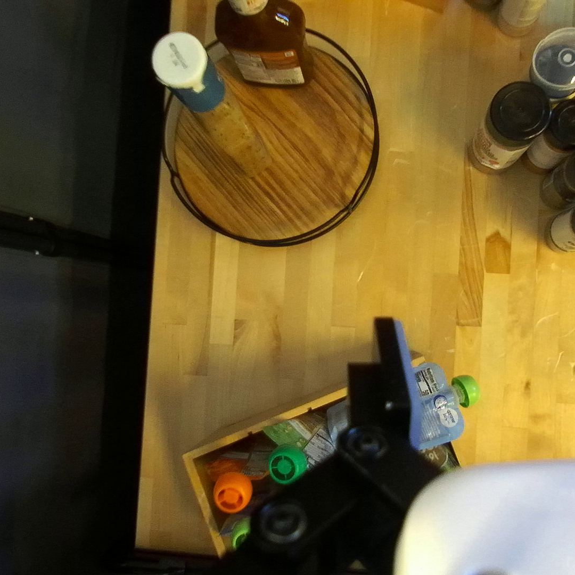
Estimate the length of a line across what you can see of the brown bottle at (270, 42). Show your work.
True size ≈ 8.0 cm
Edge pixels: (221, 42), (306, 42)
Size in the image = 306 - 221 = 85 px
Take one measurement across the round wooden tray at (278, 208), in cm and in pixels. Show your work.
True size ≈ 17.9 cm
Edge pixels: (268, 87), (283, 245)
Size in the image = √((283 - 268)² + (245 - 87)²) = 159 px
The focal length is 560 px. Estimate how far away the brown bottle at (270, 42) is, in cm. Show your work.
Distance = focal length · true size / size in the image = 560 · 8.0 / 85 = 52.7 cm
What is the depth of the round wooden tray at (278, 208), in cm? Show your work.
Distance = focal length · true size / size in the image = 560 · 17.9 / 159 = 63.0 cm
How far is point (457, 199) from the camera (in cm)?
63.4
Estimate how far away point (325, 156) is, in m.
0.623
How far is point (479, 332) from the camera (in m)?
0.627
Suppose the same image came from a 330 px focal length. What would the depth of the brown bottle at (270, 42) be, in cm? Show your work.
Distance = focal length · true size / size in the image = 330 · 8.0 / 85 = 31.1 cm
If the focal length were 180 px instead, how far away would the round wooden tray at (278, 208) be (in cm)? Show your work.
Distance = focal length · true size / size in the image = 180 · 17.9 / 159 = 20.3 cm
